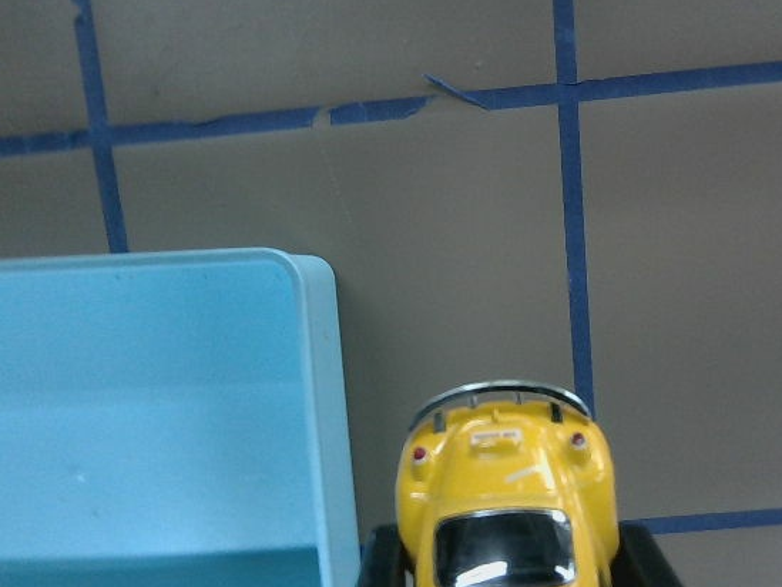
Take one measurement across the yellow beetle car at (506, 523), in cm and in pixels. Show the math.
True size ~ 4.9 cm
Opposite edges: (398, 523), (616, 523)
Size in pixels = 616 - 398 = 218 px
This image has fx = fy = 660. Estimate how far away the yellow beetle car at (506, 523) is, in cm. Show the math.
Distance = focal length * true size / size in pixels = 660 * 4.9 / 218 = 14.8 cm
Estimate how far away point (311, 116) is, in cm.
33.3
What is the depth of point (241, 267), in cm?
34.4
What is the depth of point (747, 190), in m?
0.334
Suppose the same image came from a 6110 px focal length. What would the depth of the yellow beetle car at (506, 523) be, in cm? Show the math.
Distance = focal length * true size / size in pixels = 6110 * 4.9 / 218 = 137.3 cm
